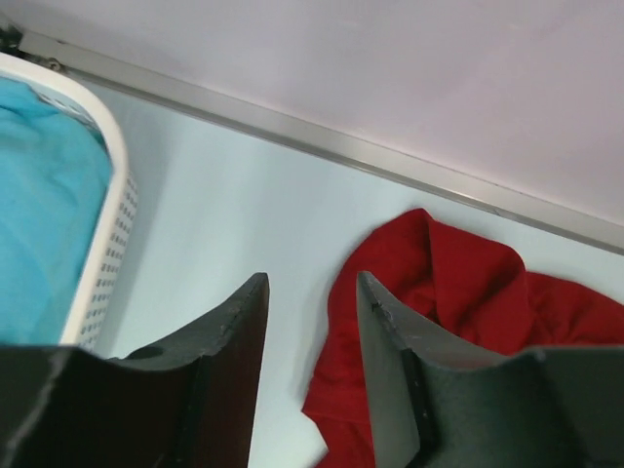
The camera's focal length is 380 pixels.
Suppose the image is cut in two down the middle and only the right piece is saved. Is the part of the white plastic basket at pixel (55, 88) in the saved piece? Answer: No
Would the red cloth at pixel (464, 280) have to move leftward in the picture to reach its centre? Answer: Yes
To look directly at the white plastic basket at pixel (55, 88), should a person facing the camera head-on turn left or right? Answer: Right
